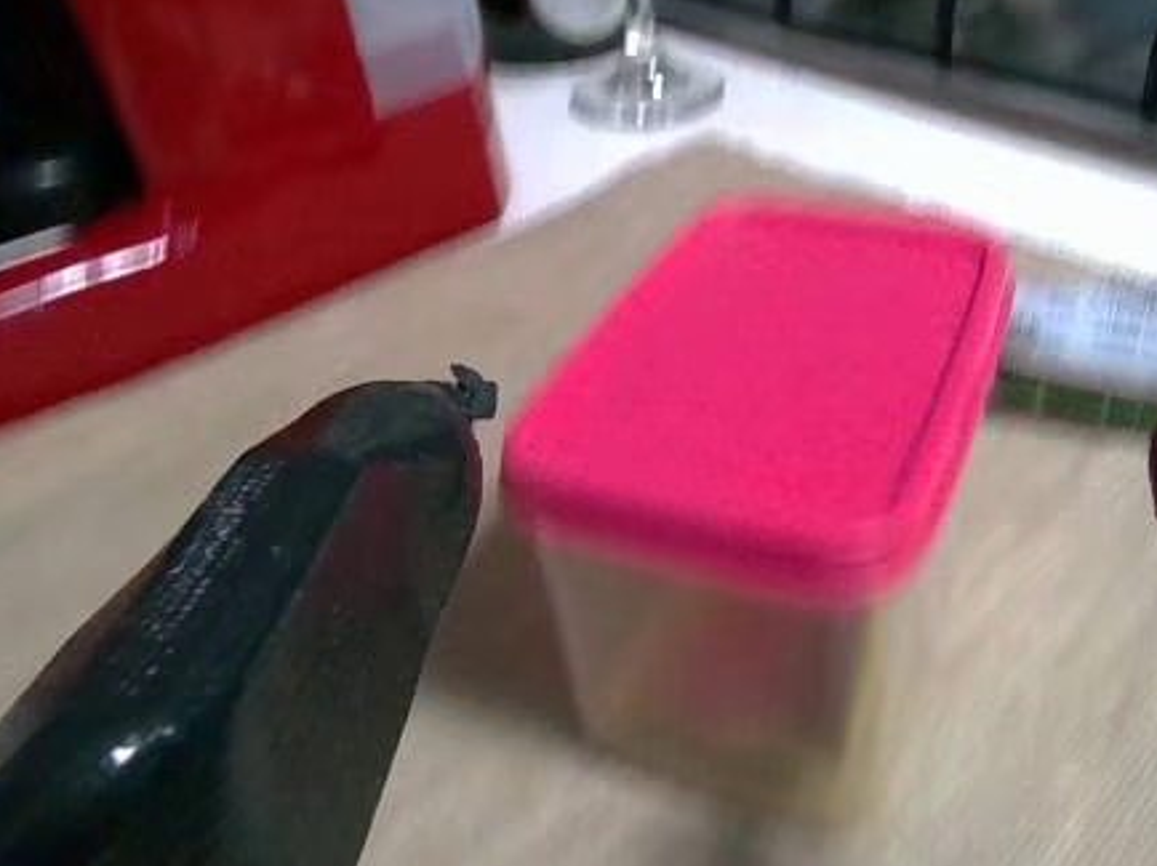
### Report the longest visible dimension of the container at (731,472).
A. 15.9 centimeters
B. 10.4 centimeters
B

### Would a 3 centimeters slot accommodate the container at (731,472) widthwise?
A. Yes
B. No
B

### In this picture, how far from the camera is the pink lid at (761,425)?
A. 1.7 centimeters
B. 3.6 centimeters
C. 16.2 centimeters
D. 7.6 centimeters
C

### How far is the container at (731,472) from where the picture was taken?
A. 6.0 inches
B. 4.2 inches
A

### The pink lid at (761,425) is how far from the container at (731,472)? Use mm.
12 millimeters

